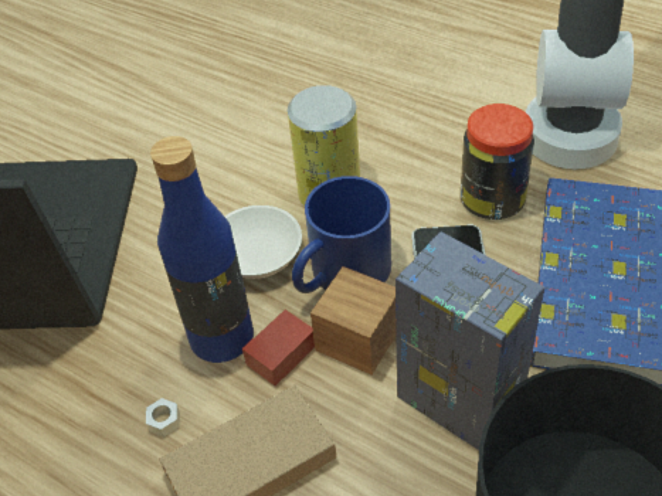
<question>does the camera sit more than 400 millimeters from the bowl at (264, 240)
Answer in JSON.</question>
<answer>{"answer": true}</answer>
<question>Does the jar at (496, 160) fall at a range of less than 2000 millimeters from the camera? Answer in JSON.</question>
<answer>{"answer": true}</answer>
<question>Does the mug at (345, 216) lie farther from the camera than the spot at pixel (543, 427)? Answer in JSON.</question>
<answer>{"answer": true}</answer>
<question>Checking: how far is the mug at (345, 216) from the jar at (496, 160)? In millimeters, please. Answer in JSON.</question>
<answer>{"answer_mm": 155}</answer>
